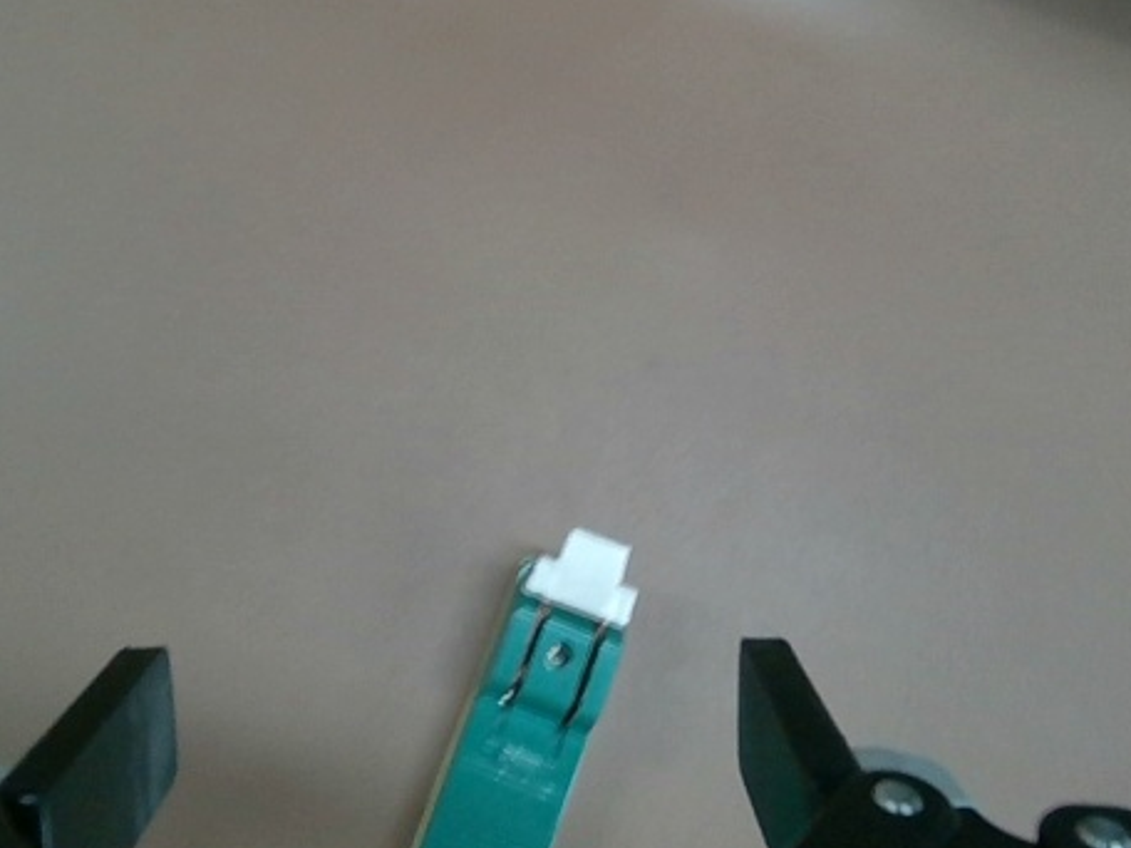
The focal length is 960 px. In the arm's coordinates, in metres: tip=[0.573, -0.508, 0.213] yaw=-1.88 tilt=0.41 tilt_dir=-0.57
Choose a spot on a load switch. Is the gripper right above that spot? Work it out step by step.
Load switch: at (527, 750)
Going straight down, the gripper lands at: (436, 631)
Offset right in the picture ≈ 0.032 m
Offset up in the picture ≈ -0.040 m
Picture right, in the arm's axes = (cos(yaw), sin(yaw)) = (cos(-1.88), sin(-1.88)) = (-0.304, -0.953)
Picture up, in the arm's axes = (-sin(yaw), cos(yaw)) = (0.953, -0.304)
Move = offset right × picture right + offset up × picture up = 0.032 × (-0.304, -0.953) + (-0.040) × (0.953, -0.304) = (-0.048, -0.018) m
Goal = tip + move = (0.573, -0.508) + (-0.048, -0.018) = (0.525, -0.526) m
Distance to move = √((-0.048)² + (-0.018)²) = 0.051 m
Lined up (within 0.02 m)? 0.051 ≥ 0.02, so no
